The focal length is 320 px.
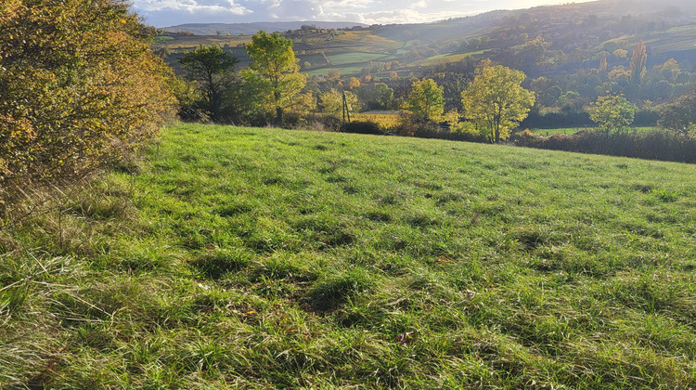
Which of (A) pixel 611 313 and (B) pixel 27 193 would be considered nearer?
(A) pixel 611 313

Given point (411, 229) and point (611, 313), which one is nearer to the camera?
point (611, 313)

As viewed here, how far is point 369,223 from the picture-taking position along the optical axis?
5344 mm

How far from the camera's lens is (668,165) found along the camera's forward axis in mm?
14672

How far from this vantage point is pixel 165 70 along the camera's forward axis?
2209cm

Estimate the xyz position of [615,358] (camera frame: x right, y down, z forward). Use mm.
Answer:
(2080, 1273, 2520)

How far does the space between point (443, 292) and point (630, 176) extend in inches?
440

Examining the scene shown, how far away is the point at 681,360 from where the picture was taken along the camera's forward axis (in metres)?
2.59

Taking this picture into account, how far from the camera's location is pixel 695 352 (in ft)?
8.85

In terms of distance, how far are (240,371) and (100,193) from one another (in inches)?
164

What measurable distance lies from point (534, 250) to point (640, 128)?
76275 millimetres

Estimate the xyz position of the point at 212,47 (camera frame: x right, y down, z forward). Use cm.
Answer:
(-1534, -1660, 3659)

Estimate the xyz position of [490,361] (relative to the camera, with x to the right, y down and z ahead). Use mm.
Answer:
(1121, 1311, 2553)

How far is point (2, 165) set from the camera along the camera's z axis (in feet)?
10.5

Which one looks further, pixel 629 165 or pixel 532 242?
pixel 629 165

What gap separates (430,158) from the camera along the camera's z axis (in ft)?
37.5

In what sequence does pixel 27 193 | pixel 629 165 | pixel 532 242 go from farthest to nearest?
pixel 629 165 > pixel 532 242 > pixel 27 193

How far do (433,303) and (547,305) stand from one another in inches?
45.5

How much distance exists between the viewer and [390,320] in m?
2.98

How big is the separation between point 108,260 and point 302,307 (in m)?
2.16

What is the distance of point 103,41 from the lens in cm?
632

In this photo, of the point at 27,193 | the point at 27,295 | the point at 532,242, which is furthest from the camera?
the point at 532,242

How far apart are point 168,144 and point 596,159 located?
17.7 metres
